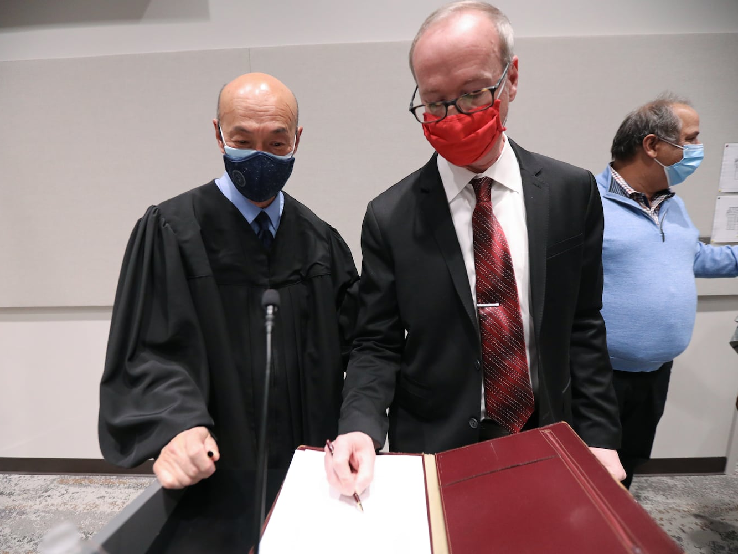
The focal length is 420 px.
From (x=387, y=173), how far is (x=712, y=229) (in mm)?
1836

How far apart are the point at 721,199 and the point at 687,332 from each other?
38.5 inches

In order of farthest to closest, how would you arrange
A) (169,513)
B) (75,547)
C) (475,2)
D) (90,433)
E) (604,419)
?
1. (90,433)
2. (604,419)
3. (475,2)
4. (169,513)
5. (75,547)

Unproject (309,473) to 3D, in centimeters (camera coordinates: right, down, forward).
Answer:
(-10, 34, 73)

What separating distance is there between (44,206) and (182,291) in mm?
1907

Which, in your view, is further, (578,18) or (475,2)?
(578,18)

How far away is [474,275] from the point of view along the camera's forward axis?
1041 mm

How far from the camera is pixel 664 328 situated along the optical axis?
5.85ft

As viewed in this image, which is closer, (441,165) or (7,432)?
(441,165)

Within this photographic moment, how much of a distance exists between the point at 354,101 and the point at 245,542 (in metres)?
2.06

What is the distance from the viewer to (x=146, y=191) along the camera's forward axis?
234cm

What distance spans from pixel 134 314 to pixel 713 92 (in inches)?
112

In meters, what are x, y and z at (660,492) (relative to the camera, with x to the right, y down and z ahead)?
(1.74, 1.28, 2.52)

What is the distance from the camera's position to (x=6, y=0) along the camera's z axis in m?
2.19

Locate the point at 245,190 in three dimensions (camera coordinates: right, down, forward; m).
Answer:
(-0.34, -0.24, 1.15)

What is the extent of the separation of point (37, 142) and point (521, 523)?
2.89 m

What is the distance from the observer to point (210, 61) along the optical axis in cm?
217

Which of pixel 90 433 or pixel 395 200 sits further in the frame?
pixel 90 433

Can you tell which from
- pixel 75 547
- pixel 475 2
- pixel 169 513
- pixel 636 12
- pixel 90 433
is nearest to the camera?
pixel 75 547

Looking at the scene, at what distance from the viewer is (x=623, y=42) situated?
213 centimetres

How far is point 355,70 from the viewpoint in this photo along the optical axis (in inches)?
85.4

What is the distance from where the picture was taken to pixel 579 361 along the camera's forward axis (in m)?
1.15

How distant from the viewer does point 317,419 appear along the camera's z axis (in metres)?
1.26
